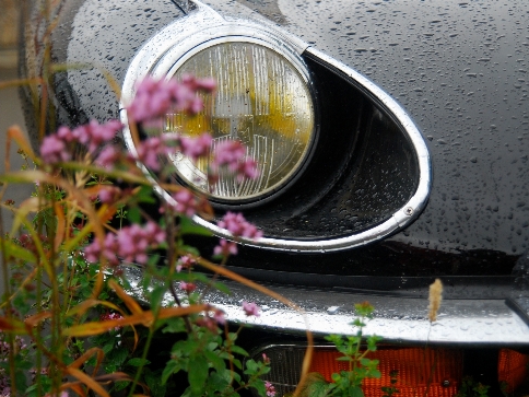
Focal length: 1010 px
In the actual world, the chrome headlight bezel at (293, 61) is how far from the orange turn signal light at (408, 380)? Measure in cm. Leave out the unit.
36.4
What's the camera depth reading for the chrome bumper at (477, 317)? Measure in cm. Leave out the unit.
100.3
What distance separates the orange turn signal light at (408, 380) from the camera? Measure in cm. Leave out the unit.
108.4
